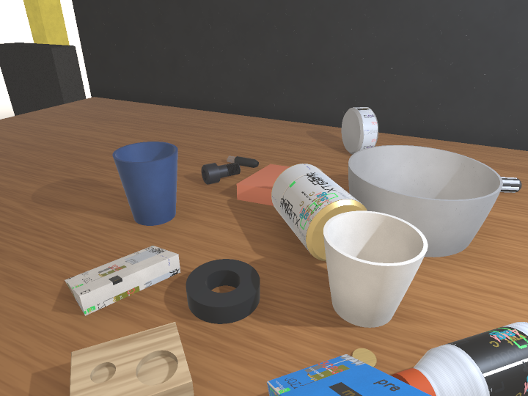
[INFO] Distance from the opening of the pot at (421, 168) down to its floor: 7.3 centimeters
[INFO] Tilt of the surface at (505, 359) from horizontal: 23 degrees
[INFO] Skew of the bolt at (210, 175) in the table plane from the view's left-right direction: 30 degrees
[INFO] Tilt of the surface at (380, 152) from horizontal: 85 degrees
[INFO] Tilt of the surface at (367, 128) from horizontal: 68 degrees
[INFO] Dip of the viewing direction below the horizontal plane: 27 degrees
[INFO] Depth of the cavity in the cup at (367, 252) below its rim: 7.3 centimeters
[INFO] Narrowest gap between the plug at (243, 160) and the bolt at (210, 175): 3.6 centimeters
